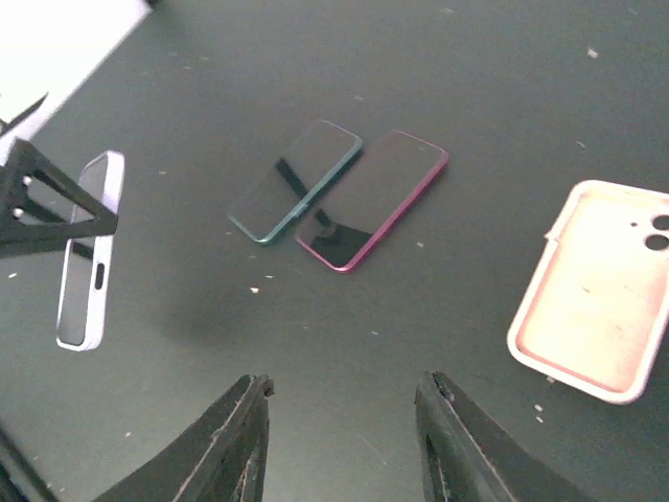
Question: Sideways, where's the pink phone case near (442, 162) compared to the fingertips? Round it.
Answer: 9 centimeters to the right or so.

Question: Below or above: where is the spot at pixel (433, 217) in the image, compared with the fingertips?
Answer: In the image, the spot at pixel (433, 217) is above the fingertips.

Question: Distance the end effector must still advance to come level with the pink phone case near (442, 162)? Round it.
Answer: I'd say 29 centimeters.

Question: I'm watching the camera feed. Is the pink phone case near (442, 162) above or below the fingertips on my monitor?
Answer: In the shot, the pink phone case near (442, 162) is above the fingertips.

